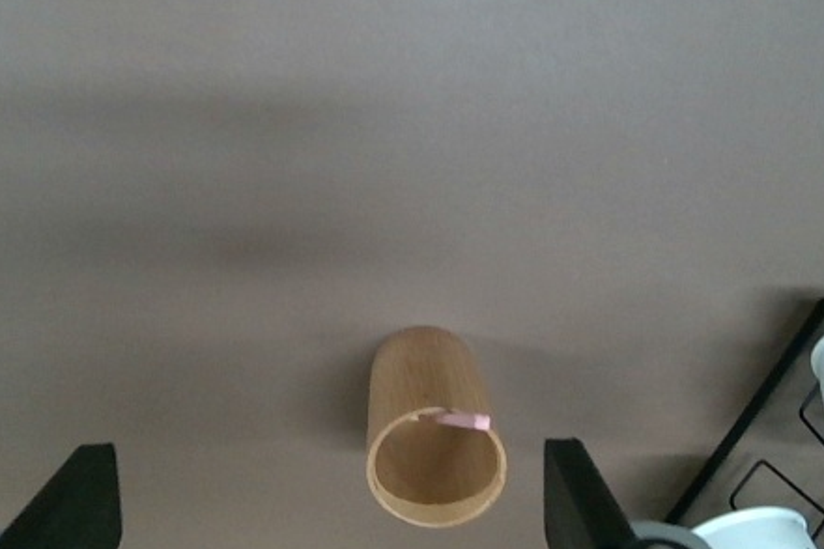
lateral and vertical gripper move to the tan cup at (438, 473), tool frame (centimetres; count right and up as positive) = 5, -17
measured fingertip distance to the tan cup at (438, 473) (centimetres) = 34
